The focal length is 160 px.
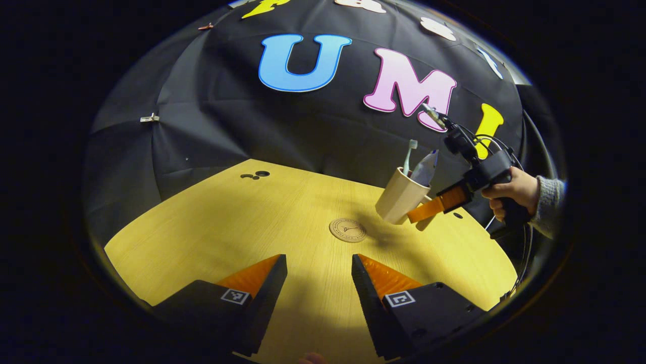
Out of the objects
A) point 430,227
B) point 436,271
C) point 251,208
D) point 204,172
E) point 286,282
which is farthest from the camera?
point 204,172

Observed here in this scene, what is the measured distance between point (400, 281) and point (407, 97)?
0.60 meters

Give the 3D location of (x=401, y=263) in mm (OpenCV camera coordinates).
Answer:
(161, 180, 266)

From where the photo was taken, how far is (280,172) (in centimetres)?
62.6

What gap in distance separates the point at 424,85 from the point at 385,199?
20.27 inches

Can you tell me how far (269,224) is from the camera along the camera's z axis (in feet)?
1.06

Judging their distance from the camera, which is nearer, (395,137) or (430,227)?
(430,227)

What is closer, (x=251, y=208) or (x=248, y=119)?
(x=251, y=208)

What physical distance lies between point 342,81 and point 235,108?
0.43m

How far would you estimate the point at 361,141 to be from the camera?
22.32 inches

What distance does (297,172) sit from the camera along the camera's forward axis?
0.66 m

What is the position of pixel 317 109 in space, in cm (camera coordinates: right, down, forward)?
(-1.7, -30.3, 51.5)

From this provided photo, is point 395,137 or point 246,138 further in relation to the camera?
point 246,138

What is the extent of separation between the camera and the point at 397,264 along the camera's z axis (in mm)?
262

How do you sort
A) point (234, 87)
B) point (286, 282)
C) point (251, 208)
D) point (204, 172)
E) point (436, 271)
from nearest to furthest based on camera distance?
point (286, 282)
point (436, 271)
point (251, 208)
point (234, 87)
point (204, 172)

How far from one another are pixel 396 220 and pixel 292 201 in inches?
10.80

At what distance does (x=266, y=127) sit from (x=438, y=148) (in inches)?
27.76

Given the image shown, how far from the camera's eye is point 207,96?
451 millimetres

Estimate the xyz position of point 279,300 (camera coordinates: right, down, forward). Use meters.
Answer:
(-0.059, 0.180, 0.165)

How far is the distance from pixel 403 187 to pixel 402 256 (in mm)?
172

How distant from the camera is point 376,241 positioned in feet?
1.08

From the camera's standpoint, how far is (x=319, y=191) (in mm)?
533

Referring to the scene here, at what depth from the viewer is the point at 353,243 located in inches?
12.41
